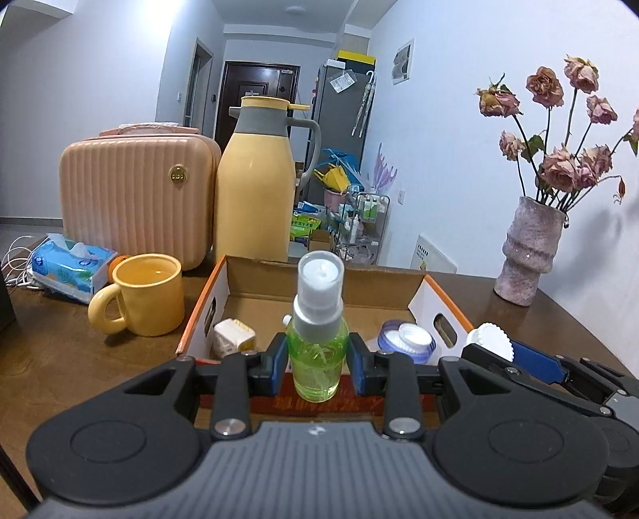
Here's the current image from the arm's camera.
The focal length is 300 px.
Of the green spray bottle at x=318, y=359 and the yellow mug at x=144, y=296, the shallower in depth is the green spray bottle.
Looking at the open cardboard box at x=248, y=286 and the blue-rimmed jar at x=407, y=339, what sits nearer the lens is the blue-rimmed jar.
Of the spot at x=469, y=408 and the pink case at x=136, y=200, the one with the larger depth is the pink case at x=136, y=200.
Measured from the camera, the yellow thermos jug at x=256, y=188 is 0.448m away.
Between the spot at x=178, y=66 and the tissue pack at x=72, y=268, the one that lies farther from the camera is the spot at x=178, y=66.
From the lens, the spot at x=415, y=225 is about 1.673m away.
